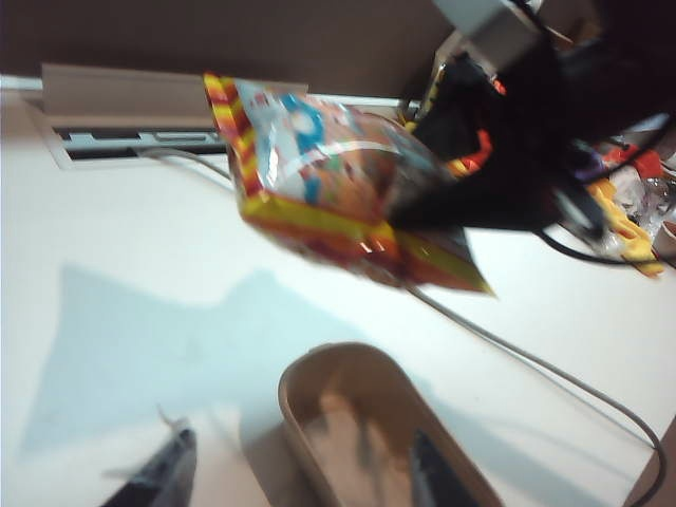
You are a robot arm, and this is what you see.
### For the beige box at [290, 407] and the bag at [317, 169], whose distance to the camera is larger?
beige box

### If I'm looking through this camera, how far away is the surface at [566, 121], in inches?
10.1

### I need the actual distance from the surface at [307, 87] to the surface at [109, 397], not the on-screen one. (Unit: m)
0.577

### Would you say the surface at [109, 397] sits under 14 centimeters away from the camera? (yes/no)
No.

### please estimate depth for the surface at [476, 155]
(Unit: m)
0.339

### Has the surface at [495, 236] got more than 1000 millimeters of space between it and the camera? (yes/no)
No.

